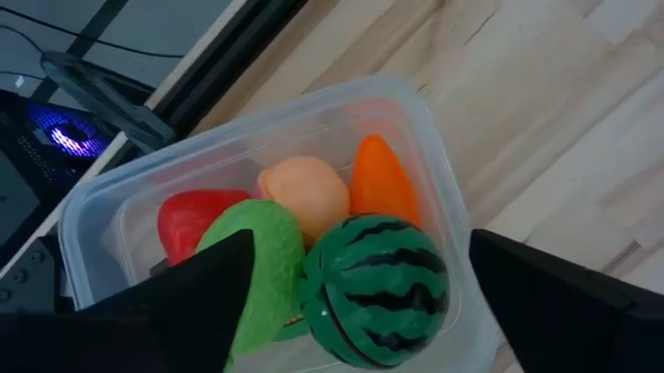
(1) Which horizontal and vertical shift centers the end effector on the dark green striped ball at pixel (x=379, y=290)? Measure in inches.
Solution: right by 0.2 inches; down by 0.7 inches
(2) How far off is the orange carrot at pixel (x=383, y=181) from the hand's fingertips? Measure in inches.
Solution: 3.0 inches
